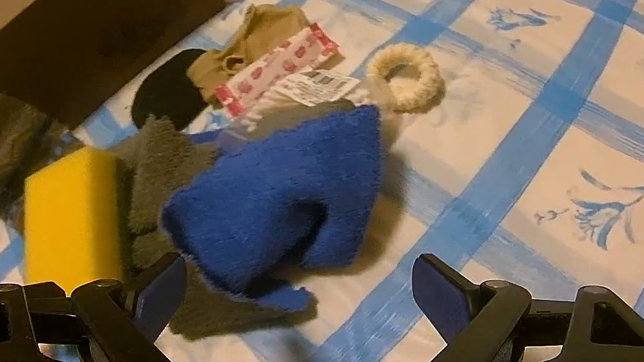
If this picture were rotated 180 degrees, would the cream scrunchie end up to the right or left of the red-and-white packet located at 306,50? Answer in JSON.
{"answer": "left"}
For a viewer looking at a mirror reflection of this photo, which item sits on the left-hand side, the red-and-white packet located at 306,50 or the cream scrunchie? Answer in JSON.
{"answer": "the cream scrunchie"}
